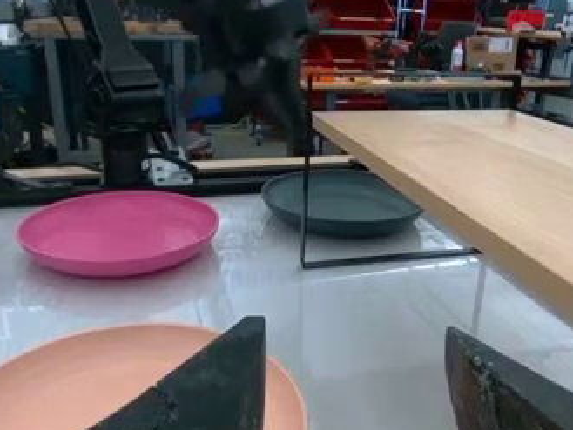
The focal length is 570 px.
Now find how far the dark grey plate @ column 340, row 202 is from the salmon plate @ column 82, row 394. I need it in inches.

17 in

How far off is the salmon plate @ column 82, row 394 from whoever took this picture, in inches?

13 in

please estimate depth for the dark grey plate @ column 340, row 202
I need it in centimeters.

69 cm

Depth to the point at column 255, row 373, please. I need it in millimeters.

88 mm

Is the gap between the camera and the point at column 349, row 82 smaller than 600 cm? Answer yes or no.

yes

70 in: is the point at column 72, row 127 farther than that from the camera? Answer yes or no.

yes

